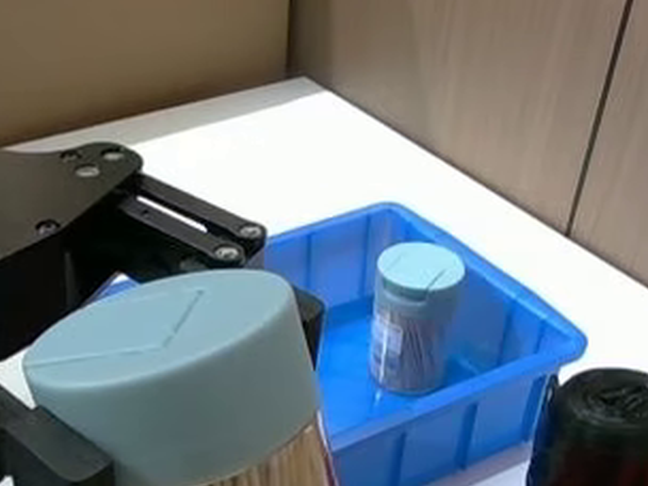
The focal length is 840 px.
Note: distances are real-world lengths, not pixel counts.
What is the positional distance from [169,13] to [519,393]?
54.1 centimetres

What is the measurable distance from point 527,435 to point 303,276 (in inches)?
6.68

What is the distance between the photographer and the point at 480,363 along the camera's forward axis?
1.762 ft

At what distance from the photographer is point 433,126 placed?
0.795m

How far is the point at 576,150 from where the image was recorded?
2.184 ft

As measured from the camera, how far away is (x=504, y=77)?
0.707m

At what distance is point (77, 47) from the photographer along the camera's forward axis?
31.09 inches

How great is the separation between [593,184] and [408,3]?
0.239m

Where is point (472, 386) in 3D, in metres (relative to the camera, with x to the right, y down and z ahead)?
(0.073, 0.073, 0.433)

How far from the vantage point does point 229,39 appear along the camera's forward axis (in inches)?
34.97

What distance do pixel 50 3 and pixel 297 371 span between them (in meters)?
0.704

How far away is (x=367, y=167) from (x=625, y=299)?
0.253m

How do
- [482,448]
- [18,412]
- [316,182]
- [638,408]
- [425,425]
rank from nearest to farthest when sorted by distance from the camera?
[18,412], [638,408], [425,425], [482,448], [316,182]

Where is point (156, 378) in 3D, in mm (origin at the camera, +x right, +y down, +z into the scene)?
(-25, 20, 122)

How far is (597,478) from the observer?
286 mm

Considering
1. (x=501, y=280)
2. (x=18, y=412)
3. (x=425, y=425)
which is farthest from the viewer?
(x=501, y=280)

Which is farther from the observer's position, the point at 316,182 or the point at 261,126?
the point at 261,126

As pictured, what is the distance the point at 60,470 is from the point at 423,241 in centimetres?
44.8

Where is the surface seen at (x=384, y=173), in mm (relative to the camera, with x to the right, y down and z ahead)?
(51, -60, 767)

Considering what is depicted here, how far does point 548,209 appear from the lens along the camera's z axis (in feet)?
2.311

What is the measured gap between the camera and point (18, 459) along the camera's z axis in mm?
127

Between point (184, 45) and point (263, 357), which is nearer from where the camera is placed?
point (263, 357)

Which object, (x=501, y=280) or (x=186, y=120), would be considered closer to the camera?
(x=501, y=280)
